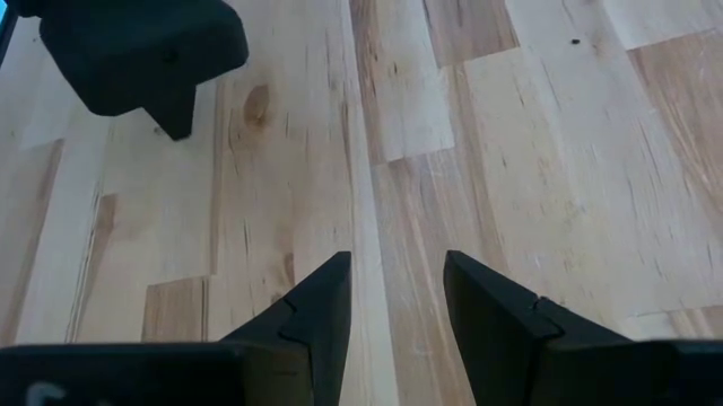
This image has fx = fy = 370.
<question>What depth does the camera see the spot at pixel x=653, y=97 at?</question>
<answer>162 millimetres</answer>
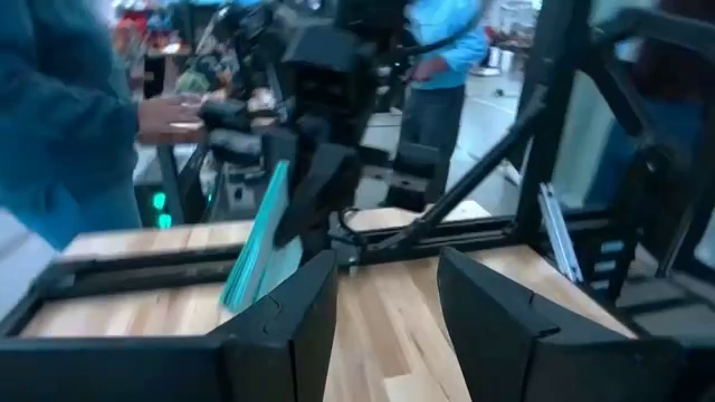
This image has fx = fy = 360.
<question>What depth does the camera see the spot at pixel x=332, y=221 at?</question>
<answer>559 millimetres</answer>
